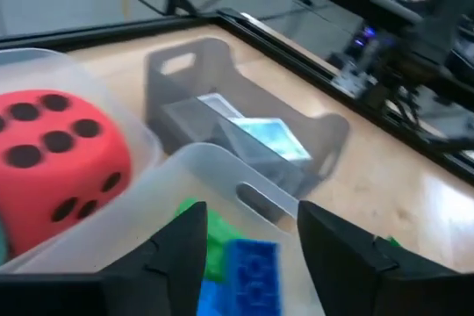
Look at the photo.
- Suppose a hand presses on the camera-view right side of the red die located at (38, 167) and shoves it sideways; will the red die located at (38, 167) go away from the gripper or toward the gripper?
= away from the gripper
- Which way, right or left, should you tell someone standing in front of the camera and facing it to turn so the grey tray located at (326, 132) is straight ahead?
= left
- On a centred gripper, which side is a bumper pad against the red die located at (38, 167) least needed, left or right?
= right
